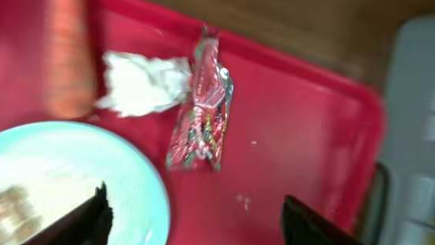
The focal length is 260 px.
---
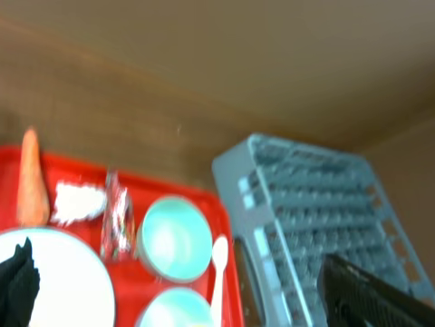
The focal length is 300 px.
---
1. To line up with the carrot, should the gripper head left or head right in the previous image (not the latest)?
Left
